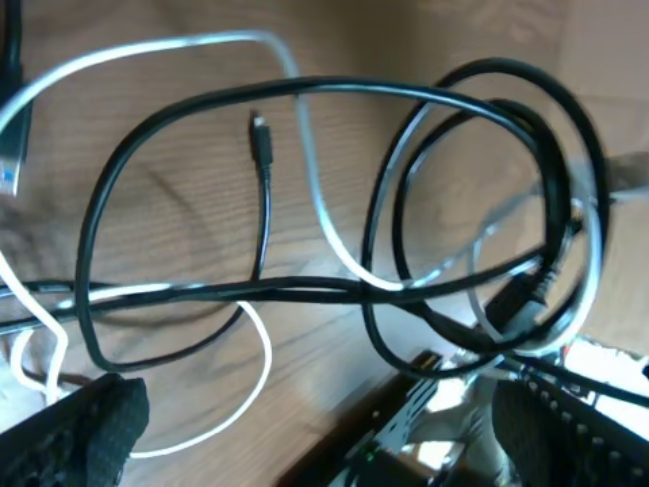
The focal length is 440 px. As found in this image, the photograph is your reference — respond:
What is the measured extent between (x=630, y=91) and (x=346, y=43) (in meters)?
0.601

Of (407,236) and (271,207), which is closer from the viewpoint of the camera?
(271,207)

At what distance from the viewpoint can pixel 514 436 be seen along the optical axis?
0.098 metres

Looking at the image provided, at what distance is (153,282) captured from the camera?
21.9 centimetres

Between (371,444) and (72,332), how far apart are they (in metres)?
0.324

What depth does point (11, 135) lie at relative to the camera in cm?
15.2

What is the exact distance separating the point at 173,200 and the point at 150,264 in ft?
0.108

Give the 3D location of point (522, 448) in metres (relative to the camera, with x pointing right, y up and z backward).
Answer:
(0.043, -0.045, -0.095)

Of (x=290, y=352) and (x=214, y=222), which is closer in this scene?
(x=214, y=222)

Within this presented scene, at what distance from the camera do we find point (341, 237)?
0.343 metres

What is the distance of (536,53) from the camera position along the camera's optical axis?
23.94 inches

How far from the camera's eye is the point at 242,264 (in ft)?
0.869

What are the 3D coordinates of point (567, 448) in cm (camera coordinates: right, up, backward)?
(4.3, -3.7, -7.8)

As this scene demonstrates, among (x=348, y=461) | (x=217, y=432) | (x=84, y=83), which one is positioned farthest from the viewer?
(x=348, y=461)

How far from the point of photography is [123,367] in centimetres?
21.4

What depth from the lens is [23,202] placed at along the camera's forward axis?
164 millimetres

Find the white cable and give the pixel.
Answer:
(145, 48)

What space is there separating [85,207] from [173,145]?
0.161 ft
